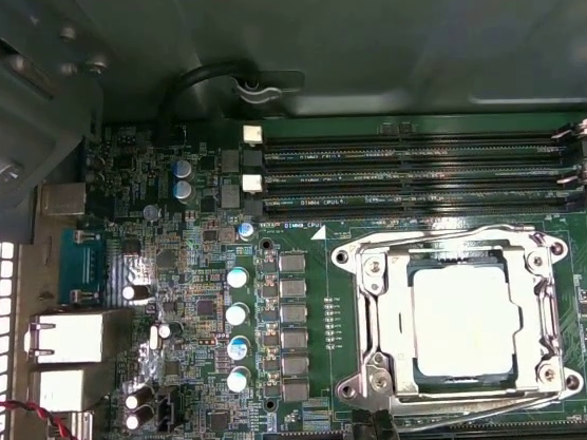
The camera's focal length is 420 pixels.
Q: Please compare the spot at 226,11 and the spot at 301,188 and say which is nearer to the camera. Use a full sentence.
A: Looking at the spot at 226,11 and the spot at 301,188, the camera sits closer to the spot at 226,11.
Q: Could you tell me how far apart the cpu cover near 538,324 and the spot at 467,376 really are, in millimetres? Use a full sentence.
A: The cpu cover near 538,324 and the spot at 467,376 sit about 38 mm from each other.
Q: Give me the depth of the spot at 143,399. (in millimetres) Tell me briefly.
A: The spot at 143,399 is at a depth of 163 mm.
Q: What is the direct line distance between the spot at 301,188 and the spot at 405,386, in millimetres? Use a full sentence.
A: Taking depth into account, the spot at 301,188 and the spot at 405,386 are 93 mm apart.
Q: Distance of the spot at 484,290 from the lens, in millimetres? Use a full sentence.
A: Measured from the camera, the spot at 484,290 is 171 mm away.
